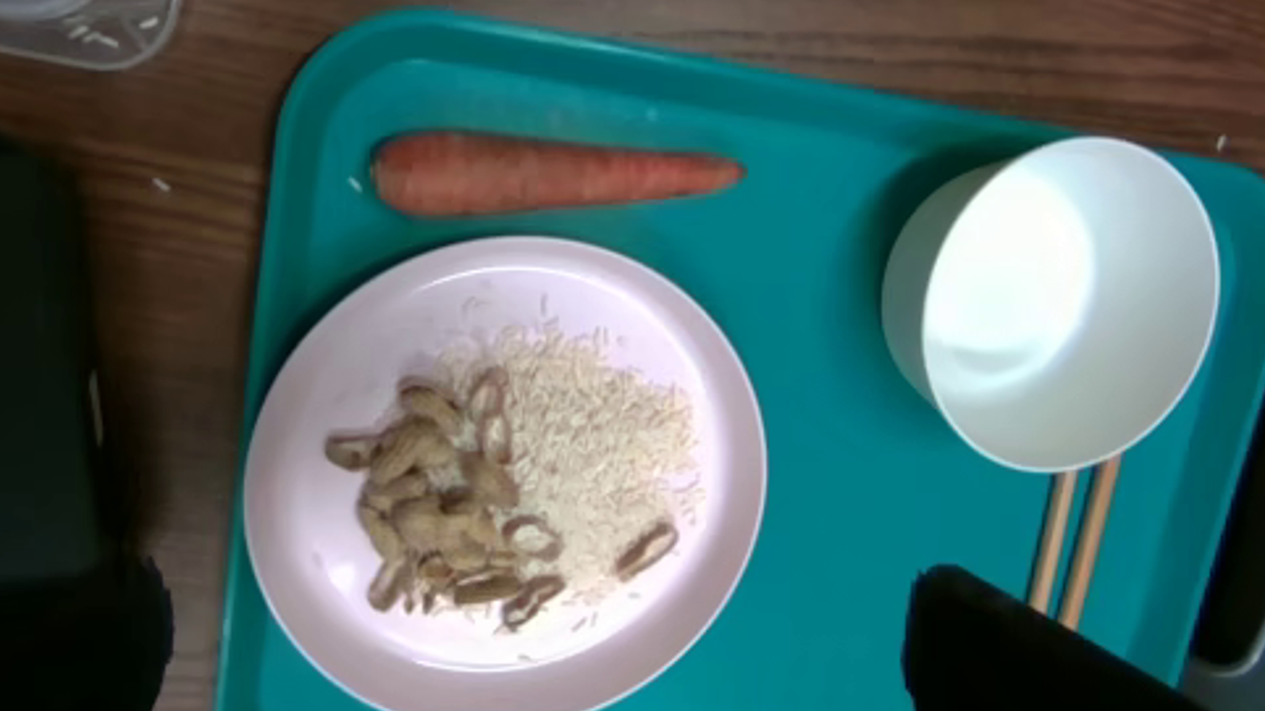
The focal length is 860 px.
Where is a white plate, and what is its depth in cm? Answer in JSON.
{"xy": [452, 675], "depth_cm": 32.4}
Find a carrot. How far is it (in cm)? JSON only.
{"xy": [447, 174], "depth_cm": 27.1}
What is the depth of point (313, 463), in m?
0.297
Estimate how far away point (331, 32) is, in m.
0.283
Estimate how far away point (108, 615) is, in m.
0.083
